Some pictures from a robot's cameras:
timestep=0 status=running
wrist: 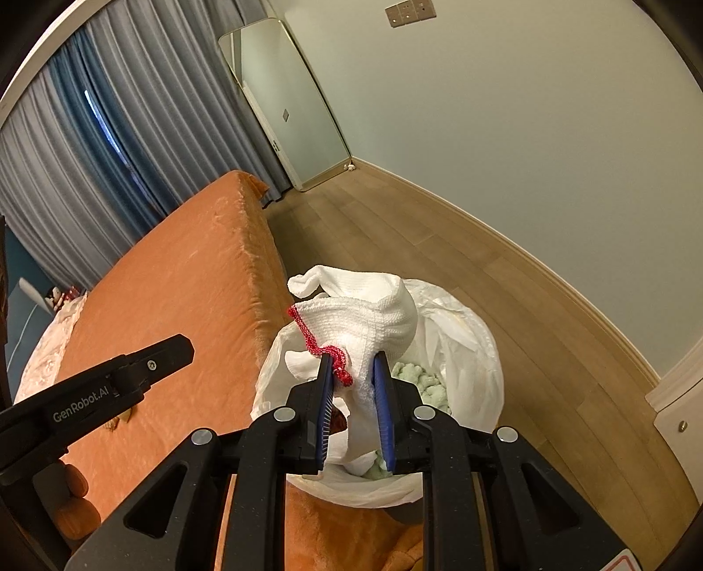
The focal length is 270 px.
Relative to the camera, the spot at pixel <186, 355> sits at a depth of 134mm.
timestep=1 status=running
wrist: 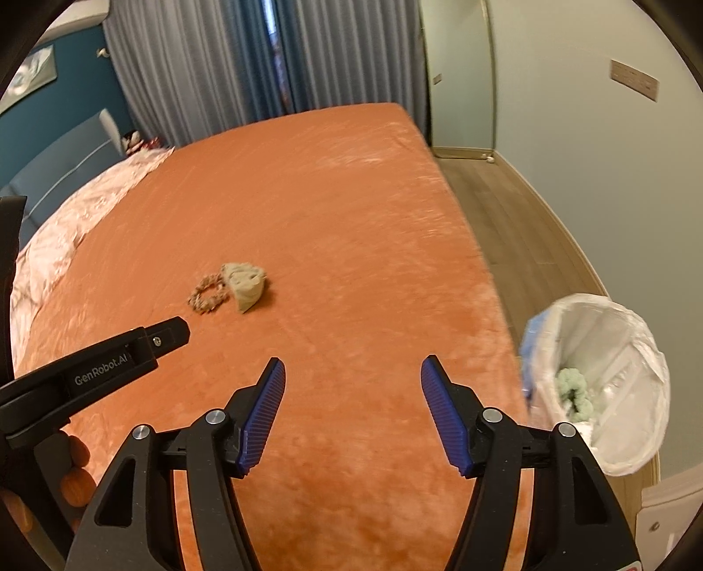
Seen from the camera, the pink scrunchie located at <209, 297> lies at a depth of 388mm.
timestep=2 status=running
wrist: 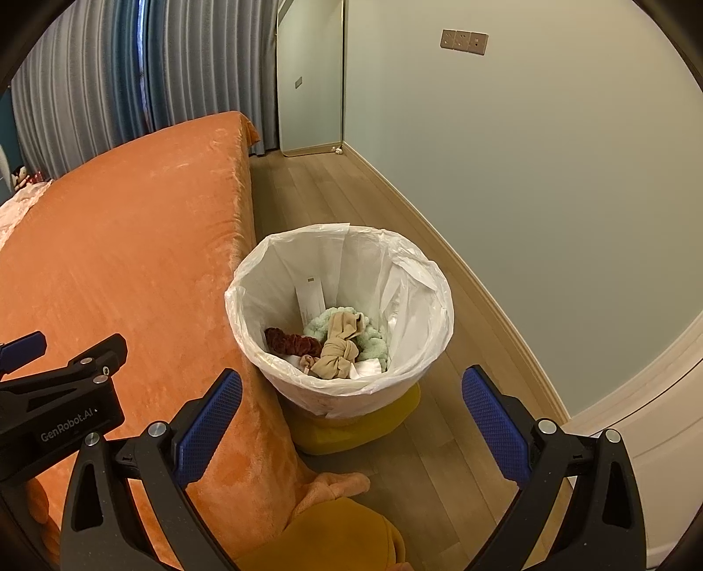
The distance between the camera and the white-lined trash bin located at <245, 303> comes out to 298mm.
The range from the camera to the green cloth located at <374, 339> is 445mm.
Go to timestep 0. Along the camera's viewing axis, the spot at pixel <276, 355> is 312mm out.
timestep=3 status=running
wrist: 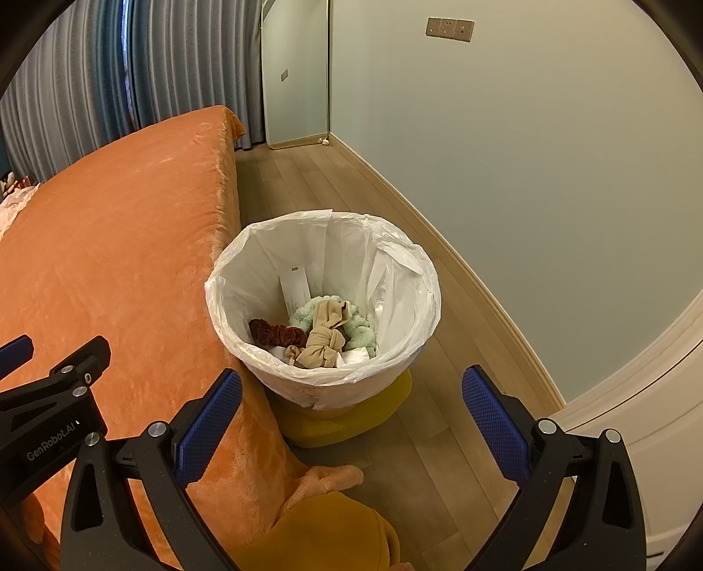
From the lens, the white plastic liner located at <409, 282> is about 329mm away.
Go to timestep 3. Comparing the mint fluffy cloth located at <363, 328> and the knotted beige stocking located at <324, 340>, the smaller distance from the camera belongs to the knotted beige stocking.
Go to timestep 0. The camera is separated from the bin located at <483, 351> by 230mm.
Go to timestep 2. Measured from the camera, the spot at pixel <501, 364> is 830mm away.
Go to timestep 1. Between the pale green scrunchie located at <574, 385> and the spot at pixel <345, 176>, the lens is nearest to the pale green scrunchie located at <574, 385>.
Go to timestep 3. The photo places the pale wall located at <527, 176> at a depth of 624mm.
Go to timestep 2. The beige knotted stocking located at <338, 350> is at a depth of 369mm.
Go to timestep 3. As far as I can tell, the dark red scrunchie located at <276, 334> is 360mm from the camera.
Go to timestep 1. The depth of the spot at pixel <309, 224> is 492mm.
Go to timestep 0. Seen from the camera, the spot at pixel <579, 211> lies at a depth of 517mm.
